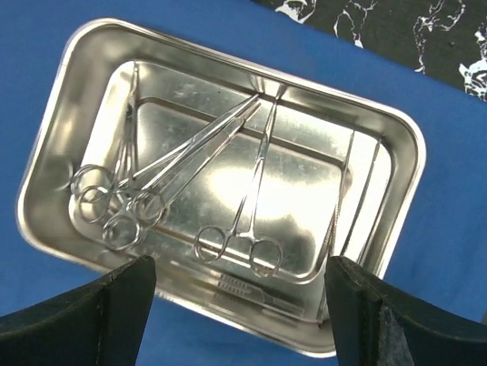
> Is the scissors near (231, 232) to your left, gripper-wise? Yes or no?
Yes
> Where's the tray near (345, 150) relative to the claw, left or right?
right
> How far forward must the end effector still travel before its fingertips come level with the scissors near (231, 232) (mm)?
Roughly 81 mm ahead of the tips.
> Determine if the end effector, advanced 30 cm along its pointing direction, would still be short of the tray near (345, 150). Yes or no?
No
